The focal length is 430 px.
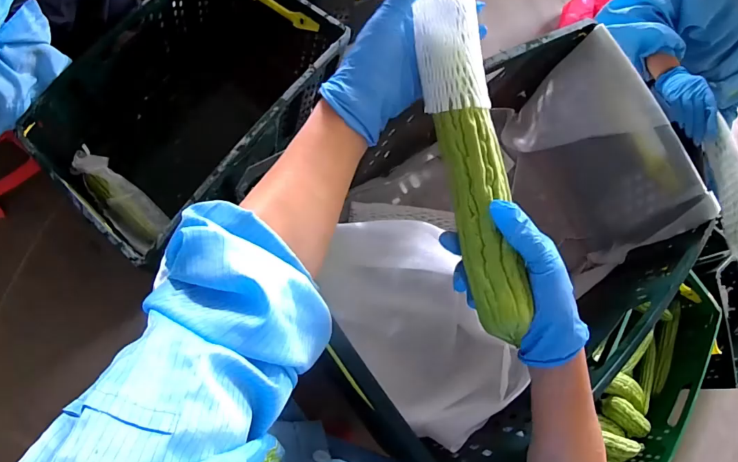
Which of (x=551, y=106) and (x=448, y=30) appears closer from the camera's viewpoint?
(x=448, y=30)

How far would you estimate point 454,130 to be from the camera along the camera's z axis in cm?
33.9

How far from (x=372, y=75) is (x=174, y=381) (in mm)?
272

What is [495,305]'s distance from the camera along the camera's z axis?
0.319 meters

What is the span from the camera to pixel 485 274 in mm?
326

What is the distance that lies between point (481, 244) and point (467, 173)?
5.8 cm

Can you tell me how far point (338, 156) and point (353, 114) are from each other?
1.53 inches

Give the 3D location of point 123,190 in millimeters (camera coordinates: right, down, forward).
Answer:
(-556, -80, 847)

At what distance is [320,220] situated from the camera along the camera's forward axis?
323mm

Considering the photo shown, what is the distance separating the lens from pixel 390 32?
33.0 centimetres

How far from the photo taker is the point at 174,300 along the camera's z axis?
0.263 meters

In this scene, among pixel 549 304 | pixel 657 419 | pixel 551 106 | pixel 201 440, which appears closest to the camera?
pixel 201 440

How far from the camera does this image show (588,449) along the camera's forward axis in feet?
1.048

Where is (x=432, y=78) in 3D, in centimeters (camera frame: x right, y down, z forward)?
(5.5, -12.9, 34.5)

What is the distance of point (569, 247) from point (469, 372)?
403 mm

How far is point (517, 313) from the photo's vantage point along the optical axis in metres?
0.313

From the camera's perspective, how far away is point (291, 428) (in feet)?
1.446

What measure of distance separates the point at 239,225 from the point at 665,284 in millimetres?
556

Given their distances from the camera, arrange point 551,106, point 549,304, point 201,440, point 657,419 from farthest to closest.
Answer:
point 657,419, point 551,106, point 549,304, point 201,440

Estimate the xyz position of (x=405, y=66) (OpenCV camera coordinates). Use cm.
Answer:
(3.2, -14.4, 35.3)

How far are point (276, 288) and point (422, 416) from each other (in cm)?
33.7

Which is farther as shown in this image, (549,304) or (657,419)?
(657,419)

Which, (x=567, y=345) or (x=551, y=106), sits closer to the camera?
(x=567, y=345)
